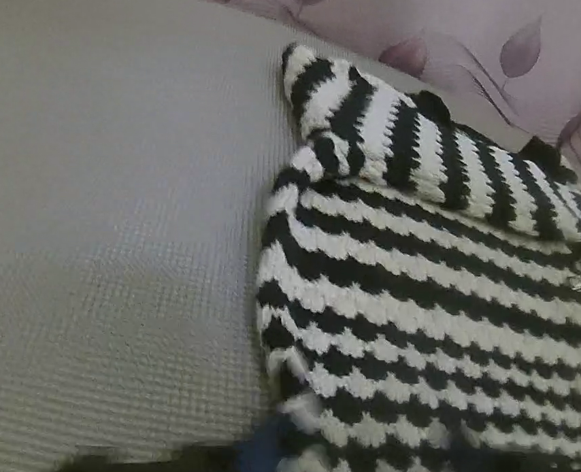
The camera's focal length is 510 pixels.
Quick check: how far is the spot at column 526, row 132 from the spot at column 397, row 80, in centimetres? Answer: 23.1 cm.
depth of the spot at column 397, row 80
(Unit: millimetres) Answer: 590 mm.
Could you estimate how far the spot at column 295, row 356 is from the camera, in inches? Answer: 7.0 in.
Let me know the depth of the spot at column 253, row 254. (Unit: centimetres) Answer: 23.6 cm.
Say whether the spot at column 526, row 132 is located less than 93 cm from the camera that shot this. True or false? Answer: True.
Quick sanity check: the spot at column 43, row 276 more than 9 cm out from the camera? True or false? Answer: True.
